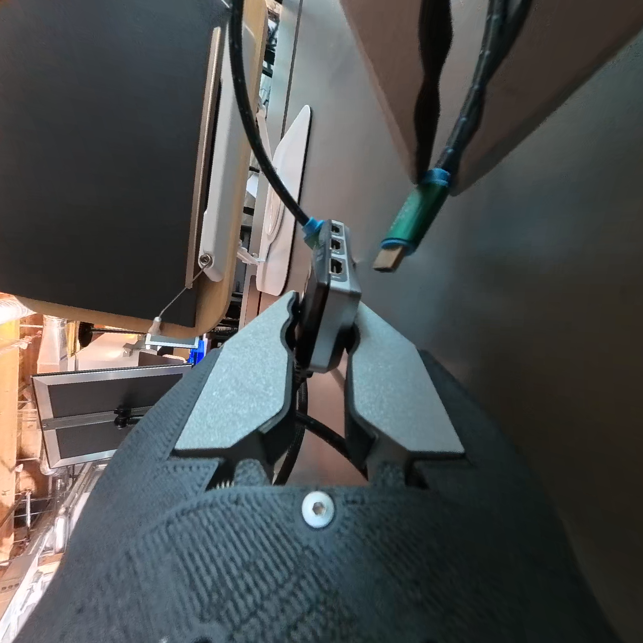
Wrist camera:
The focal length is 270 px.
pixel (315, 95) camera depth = 30.2 centimeters
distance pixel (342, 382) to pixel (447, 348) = 9.1 centimeters
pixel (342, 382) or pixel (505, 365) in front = Pixel (505, 365)
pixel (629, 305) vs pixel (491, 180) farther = Pixel (491, 180)
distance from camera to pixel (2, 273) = 27.7 centimeters
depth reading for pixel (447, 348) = 11.6 centimeters
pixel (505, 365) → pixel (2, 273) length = 43.7 centimeters
